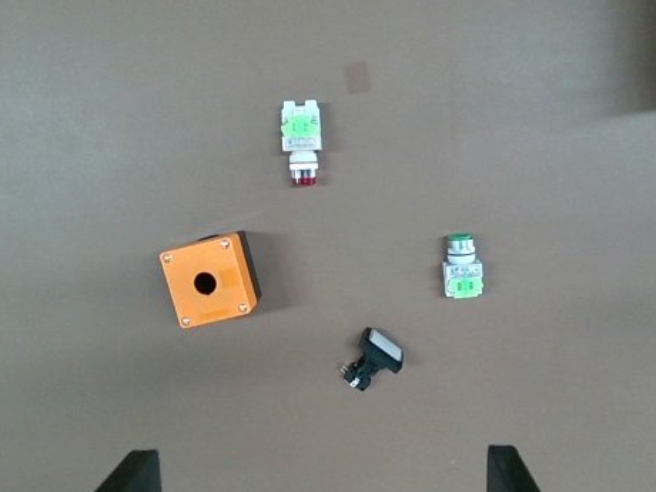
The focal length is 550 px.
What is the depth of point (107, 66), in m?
0.56
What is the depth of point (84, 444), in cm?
61.7
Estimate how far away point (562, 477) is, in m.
0.62
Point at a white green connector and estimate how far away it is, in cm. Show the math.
Pixel: (464, 273)
Opposite edges: (462, 234), (462, 297)
Apparent size = 297 − 234 = 63 px
True size ≈ 6.4 cm
Distance = focal length × true size / apparent size = 550 × 6.4 / 63 = 55.9 cm
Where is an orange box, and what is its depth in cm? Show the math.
Pixel: (210, 274)
Opposite edges: (170, 291), (253, 269)
Apparent size = √((253 − 170)² + (291 − 269)²) = 86 px
True size ≈ 8.1 cm
Distance = focal length × true size / apparent size = 550 × 8.1 / 86 = 51.8 cm
